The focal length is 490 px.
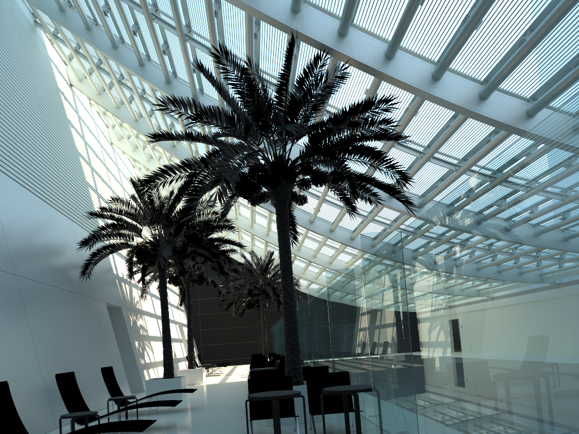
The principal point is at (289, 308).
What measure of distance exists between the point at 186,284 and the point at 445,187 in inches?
445

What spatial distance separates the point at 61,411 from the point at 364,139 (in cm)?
820

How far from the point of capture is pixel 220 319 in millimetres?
39261

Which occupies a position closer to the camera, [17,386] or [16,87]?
[17,386]

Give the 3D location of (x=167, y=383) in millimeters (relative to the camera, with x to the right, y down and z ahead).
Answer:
(-3449, 2133, 13954)

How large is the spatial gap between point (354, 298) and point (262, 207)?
1335cm

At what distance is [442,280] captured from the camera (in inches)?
188

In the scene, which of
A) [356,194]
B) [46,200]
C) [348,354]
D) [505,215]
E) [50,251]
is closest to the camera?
[505,215]

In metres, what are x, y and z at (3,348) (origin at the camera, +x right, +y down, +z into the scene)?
(-5.12, 0.71, 8.83)

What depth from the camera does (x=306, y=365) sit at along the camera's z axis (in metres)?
13.5

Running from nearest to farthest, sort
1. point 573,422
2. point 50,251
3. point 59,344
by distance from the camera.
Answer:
point 573,422 → point 59,344 → point 50,251

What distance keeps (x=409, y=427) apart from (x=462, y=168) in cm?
845

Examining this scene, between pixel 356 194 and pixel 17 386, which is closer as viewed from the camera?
pixel 356 194

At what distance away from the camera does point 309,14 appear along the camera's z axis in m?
9.07

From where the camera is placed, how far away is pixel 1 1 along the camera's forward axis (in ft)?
48.3

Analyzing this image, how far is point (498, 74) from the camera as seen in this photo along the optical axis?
849 centimetres

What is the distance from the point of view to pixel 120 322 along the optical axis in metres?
18.3

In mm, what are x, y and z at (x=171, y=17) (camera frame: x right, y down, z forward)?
(-2895, -7161, 12105)

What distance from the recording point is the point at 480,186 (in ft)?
12.8

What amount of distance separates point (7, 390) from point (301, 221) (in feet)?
51.7

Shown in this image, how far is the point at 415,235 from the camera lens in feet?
17.9

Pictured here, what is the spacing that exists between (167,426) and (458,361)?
6375 mm

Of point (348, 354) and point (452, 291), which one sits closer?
point (452, 291)
